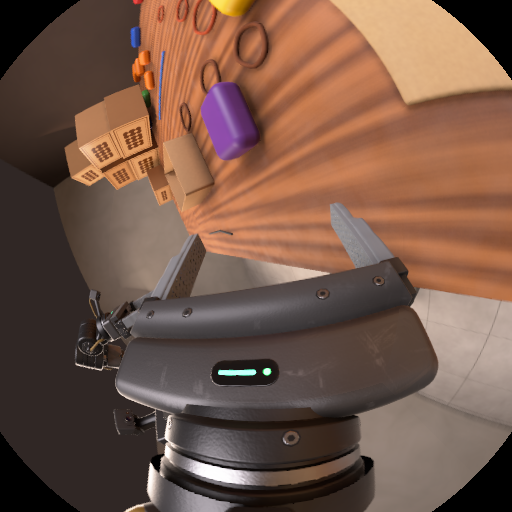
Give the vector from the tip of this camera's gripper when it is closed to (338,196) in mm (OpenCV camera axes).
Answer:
(85, -44, 37)

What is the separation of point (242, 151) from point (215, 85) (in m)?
0.113

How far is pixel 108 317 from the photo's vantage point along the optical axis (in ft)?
1.012

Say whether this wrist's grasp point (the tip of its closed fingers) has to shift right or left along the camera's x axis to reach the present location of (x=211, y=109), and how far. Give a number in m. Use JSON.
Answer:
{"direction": "left", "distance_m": 0.072}

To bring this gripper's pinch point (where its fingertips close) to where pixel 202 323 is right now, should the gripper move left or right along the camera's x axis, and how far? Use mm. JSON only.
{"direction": "left", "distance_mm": 25}

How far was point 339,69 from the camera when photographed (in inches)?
3.72

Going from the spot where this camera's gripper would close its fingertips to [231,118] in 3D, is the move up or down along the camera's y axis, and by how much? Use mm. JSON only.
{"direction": "up", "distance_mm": 160}

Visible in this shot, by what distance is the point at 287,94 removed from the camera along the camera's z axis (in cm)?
15.7

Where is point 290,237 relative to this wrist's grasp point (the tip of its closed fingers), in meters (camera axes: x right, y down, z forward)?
(0.052, -0.009, 0.161)

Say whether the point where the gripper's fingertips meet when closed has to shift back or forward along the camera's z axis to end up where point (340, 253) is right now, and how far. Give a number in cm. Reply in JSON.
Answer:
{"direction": "forward", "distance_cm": 7.7}

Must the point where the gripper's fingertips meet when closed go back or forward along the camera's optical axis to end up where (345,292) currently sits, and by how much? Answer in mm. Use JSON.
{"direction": "back", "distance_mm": 95}

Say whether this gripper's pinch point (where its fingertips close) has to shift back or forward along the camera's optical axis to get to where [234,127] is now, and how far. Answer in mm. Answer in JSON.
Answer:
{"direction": "forward", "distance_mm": 56}

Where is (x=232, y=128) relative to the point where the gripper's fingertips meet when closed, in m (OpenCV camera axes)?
(-0.038, -0.147, 0.057)

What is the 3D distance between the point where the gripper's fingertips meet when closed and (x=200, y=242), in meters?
0.055

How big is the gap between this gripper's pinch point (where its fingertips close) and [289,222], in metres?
0.153

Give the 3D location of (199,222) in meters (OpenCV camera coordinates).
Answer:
(-0.295, -0.175, 0.937)

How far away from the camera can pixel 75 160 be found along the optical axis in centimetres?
68.1

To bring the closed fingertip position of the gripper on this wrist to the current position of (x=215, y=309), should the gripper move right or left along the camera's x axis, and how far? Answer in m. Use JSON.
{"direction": "left", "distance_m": 0.021}

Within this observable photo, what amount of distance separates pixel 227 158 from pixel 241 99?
99mm

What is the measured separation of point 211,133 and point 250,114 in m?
0.074
